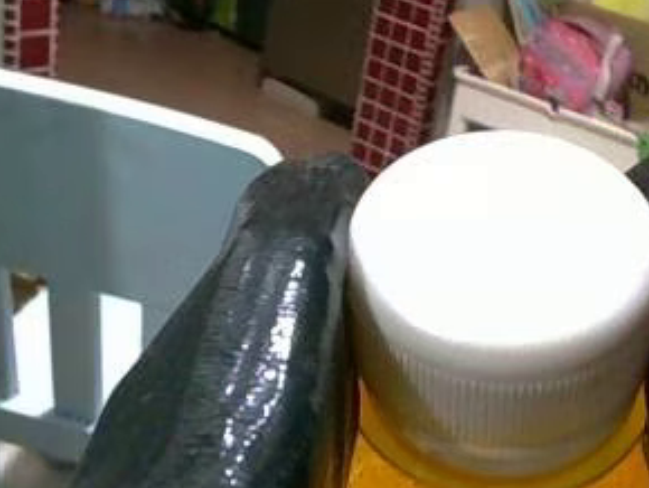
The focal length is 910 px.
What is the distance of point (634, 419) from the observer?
3.05 inches

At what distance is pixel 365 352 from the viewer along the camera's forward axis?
0.08 metres

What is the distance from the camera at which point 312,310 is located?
6.9 centimetres

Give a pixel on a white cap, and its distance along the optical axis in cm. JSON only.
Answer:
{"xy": [506, 280], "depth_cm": 7.3}

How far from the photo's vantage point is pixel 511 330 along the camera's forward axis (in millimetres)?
69

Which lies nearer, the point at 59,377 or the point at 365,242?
the point at 365,242

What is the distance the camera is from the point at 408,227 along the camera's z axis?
7.9 cm

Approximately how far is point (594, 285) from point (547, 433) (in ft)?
0.04

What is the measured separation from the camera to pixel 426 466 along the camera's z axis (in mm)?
80

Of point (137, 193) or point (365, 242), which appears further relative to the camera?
point (137, 193)

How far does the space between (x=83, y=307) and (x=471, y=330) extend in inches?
32.80

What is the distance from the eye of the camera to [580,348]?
0.07 meters

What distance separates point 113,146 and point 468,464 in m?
0.72

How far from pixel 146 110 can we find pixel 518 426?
28.44 inches

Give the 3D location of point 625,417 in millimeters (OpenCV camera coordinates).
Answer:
(25, 15, 76)

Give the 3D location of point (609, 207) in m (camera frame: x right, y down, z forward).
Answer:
(0.025, -0.003, 0.079)

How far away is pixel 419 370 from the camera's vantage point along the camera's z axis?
0.07m
